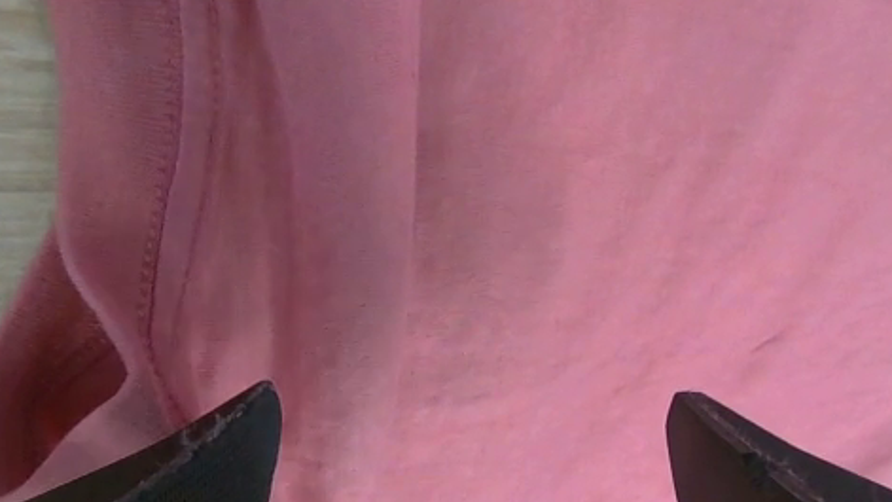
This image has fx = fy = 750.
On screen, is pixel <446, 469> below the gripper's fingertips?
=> Yep
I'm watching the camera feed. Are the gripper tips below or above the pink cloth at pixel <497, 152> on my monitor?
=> Below
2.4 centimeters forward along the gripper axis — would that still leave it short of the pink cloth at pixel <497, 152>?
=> Yep
